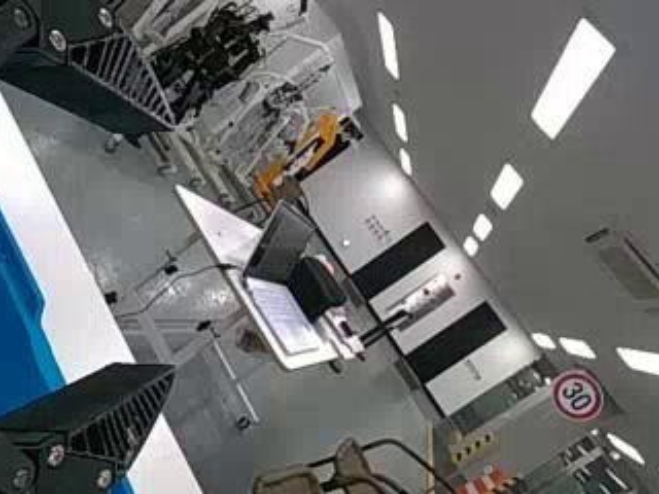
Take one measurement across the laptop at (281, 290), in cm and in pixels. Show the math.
Physical size ~ 37.8 cm
Opposite edges: (275, 209), (286, 350)
Size in pixels = sqrt((286 - 275)**2 + (350 - 209)**2) = 141 px
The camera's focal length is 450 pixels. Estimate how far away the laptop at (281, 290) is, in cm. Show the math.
Distance = focal length * physical size / size in pixels = 450 * 37.8 / 141 = 120.6 cm
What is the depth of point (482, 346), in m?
8.859
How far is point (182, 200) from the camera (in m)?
1.219
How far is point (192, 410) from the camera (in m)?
1.960
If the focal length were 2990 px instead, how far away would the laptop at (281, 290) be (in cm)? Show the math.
Distance = focal length * physical size / size in pixels = 2990 * 37.8 / 141 = 801.6 cm
